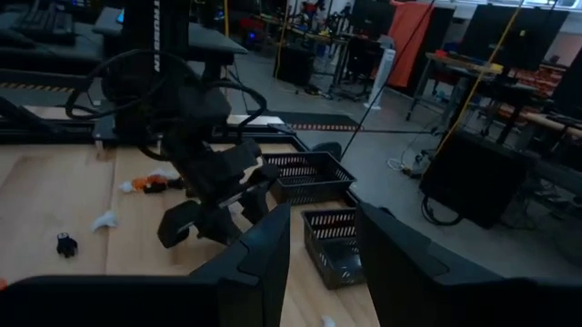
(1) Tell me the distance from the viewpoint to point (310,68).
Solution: 4.488 m
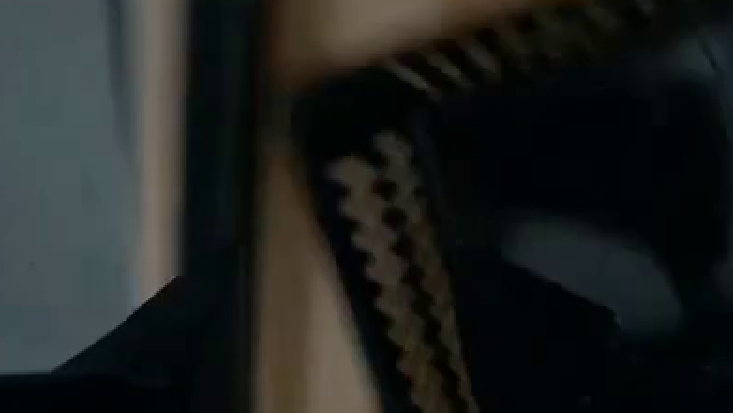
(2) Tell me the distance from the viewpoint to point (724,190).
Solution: 0.137 m
